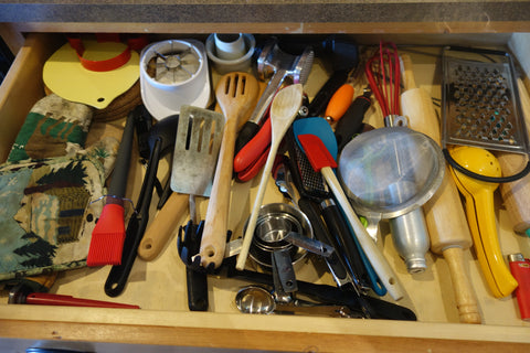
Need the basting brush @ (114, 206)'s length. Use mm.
Probably 220mm.
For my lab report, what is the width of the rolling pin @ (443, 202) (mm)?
That'd be about 51mm.
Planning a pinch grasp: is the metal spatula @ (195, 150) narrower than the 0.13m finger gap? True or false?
True.
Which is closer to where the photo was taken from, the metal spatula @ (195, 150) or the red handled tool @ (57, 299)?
The red handled tool.
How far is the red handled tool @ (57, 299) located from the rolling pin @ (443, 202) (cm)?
Just about 53.3cm.
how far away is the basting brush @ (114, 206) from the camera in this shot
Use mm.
Maybe 750mm.
